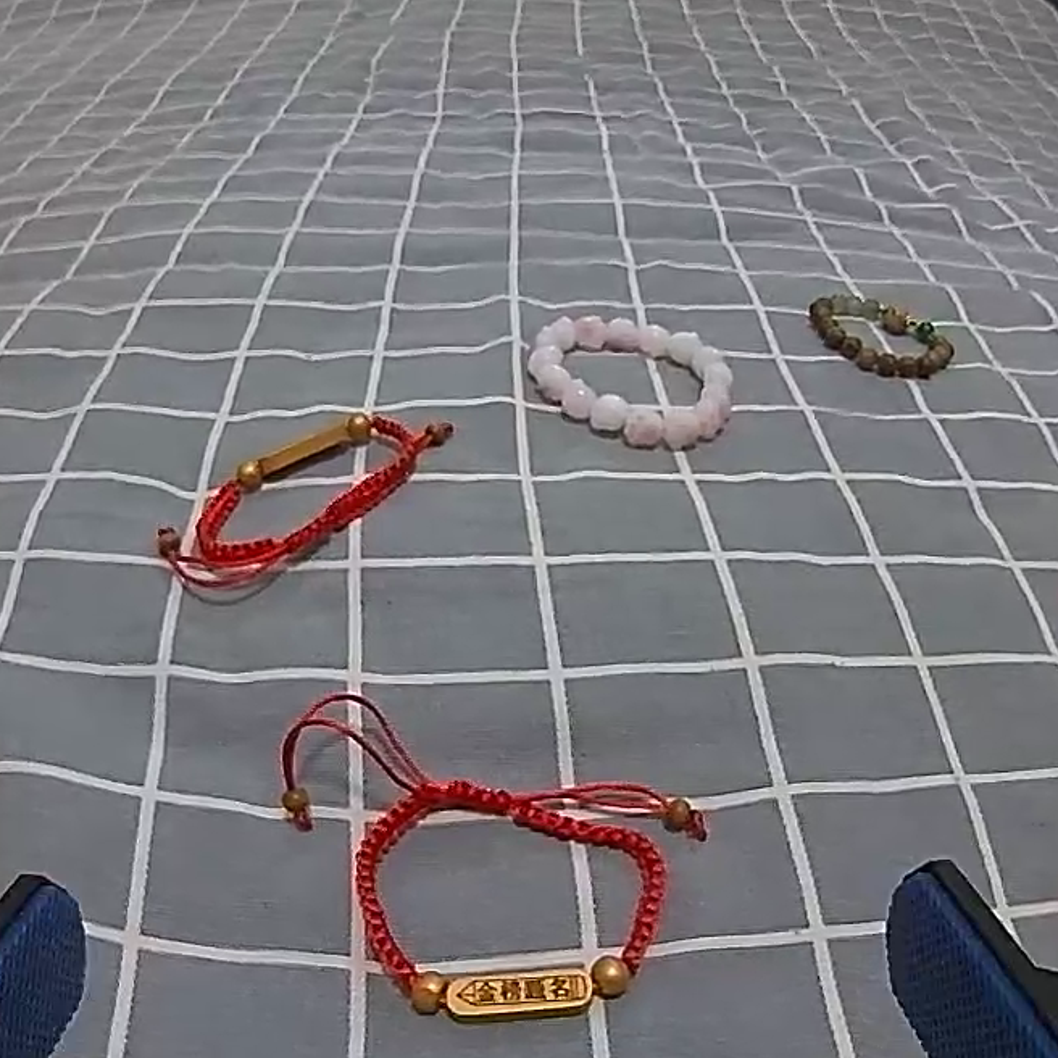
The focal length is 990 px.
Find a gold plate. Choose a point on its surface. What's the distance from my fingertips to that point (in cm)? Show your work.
Where the fingertips would meet: pixel (482, 873), depth ≈ 13.1 cm
Gold plate: pixel (541, 992), depth ≈ 18.9 cm
Ahead = object depth − fingertip depth = 18.9 − 13.1 = 5.8 cm
Right of the fingertips ≈ 1.2 cm
Down from the fingertips ≈ 4.1 cm
Straight-line distance = √(ahead² + right² + down²) = √(5.8² + 1.2² + 4.1²) = 7.2 cm
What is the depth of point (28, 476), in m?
0.289
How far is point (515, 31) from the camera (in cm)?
67.2
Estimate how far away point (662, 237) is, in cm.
42.2
